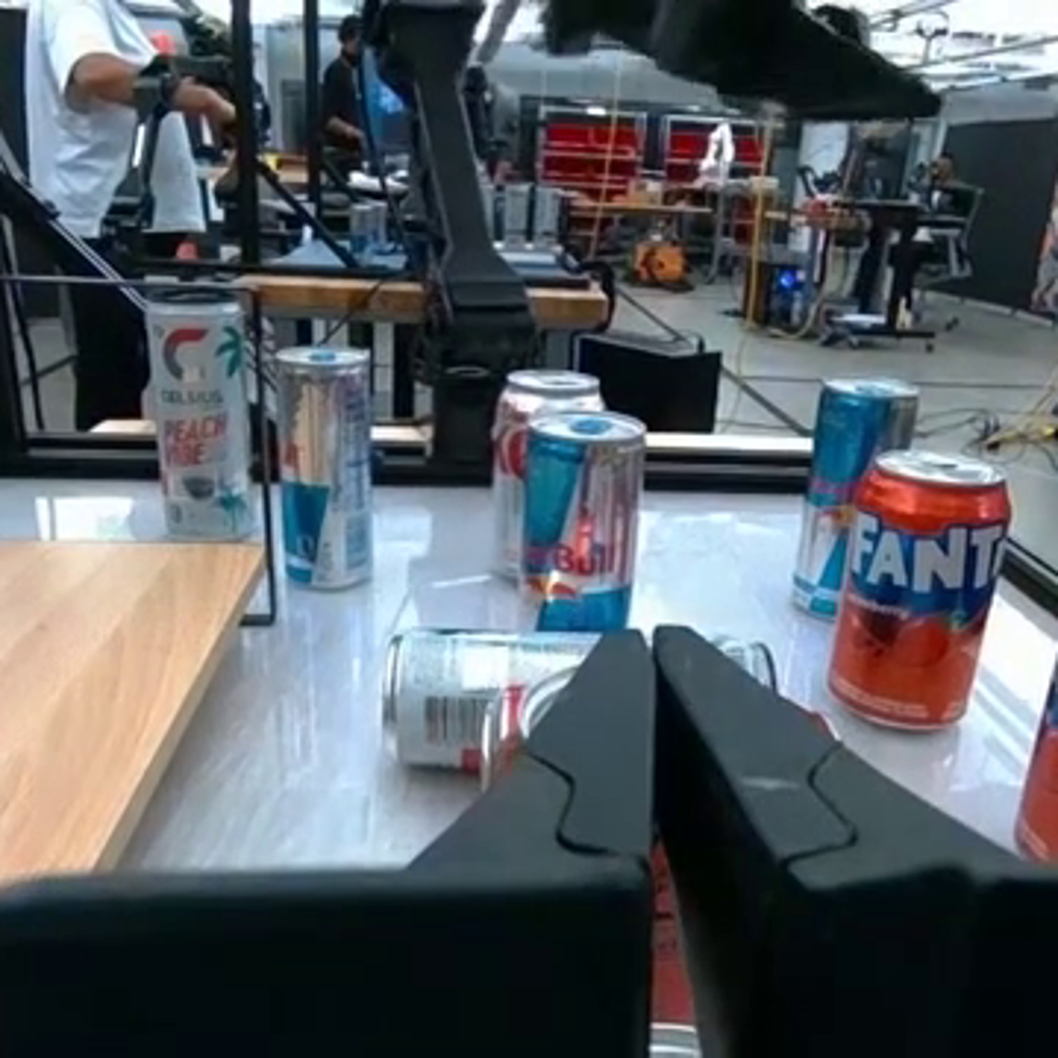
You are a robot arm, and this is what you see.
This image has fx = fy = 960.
What does the silver can at pixel (321, 371) measure across?
About 49 mm across.
Width of the red Fanta can at pixel (936, 498) greater than 100 mm?
No
Say the depth of the pale can at pixel (195, 336).
Somewhere near 440 mm.
